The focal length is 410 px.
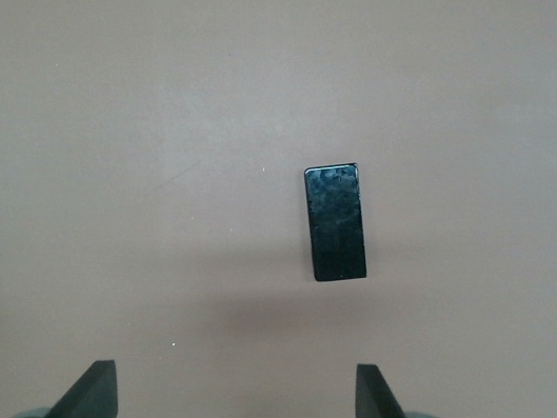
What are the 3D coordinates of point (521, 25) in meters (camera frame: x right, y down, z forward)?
(0.323, -0.243, 0.556)

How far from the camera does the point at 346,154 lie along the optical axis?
0.56 metres

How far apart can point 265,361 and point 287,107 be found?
357mm

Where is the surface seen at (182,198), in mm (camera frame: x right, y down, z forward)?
(-132, -14, 557)

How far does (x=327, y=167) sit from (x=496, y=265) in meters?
0.28

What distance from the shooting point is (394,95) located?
557mm

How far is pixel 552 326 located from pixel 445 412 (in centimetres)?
19.6

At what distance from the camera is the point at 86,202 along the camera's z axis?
0.55 meters

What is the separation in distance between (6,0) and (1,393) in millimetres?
546

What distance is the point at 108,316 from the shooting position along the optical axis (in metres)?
0.56

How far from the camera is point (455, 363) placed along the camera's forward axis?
1.922ft

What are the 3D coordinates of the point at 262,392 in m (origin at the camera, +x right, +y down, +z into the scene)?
(-0.023, 0.266, 0.580)

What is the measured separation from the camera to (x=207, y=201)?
21.98 inches

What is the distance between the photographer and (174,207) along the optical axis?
1.828 ft

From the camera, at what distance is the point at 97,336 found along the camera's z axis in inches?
22.28

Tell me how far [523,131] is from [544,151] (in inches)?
1.62

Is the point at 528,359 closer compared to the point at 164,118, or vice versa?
the point at 164,118

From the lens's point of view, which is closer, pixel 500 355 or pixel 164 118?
pixel 164 118

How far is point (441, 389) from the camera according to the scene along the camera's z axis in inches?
23.15

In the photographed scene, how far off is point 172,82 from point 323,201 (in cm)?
25.8
